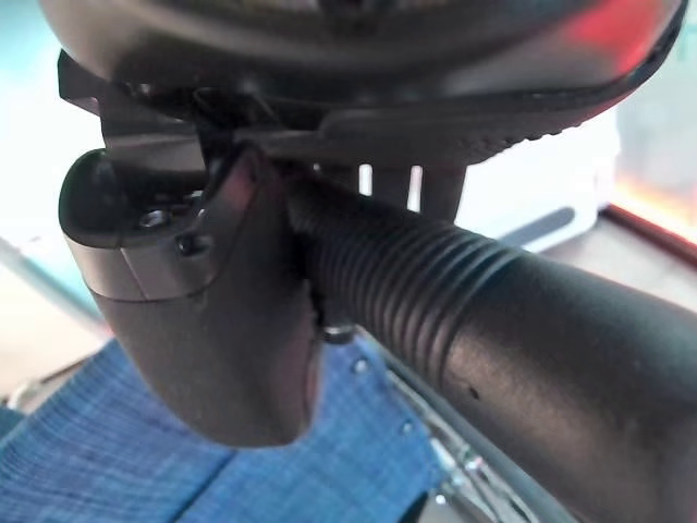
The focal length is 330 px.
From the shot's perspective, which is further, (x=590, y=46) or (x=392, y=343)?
(x=392, y=343)

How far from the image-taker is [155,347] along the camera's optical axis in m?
0.07

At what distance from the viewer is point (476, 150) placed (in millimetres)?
75

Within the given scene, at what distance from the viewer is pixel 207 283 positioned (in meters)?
0.06

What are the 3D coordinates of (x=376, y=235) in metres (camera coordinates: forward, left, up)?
(0.073, -0.006, 0.008)

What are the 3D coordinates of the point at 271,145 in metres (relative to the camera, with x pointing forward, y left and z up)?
(0.069, 0.016, 0.027)

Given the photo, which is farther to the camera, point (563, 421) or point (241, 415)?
point (241, 415)

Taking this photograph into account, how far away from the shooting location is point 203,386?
73 millimetres

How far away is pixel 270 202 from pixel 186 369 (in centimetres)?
4.0

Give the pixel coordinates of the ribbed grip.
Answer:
(490, 327)

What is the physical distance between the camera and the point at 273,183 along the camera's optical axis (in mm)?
71

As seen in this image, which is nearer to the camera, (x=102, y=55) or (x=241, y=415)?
(x=102, y=55)

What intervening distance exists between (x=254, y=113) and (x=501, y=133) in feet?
0.16

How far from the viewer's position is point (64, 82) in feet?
0.17

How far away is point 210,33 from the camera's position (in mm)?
44

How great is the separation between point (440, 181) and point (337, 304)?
53 mm

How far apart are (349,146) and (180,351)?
5.5 centimetres

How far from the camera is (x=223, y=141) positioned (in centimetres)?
6.0
